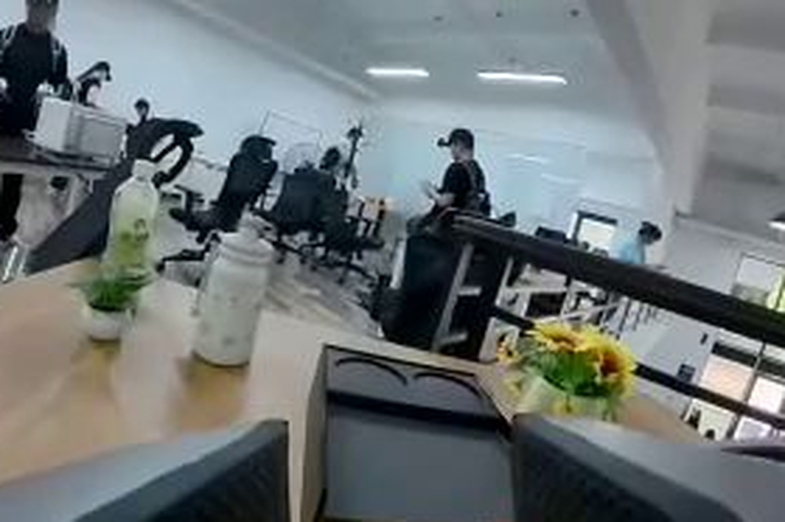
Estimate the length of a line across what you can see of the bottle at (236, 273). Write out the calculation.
Actual size ≈ 18.3 cm
Opposite edges: (217, 362), (248, 219)
Apparent size = √((248 − 217)² + (362 − 219)²) = 146 px
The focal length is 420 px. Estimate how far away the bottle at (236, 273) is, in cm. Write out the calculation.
Depth = focal length × actual size ÷ apparent size = 420 × 18.3 ÷ 146 = 52.6 cm
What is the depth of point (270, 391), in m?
0.477
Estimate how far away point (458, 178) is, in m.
2.933
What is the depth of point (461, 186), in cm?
292.5
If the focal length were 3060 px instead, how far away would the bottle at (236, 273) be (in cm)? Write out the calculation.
Depth = focal length × actual size ÷ apparent size = 3060 × 18.3 ÷ 146 = 383.5 cm
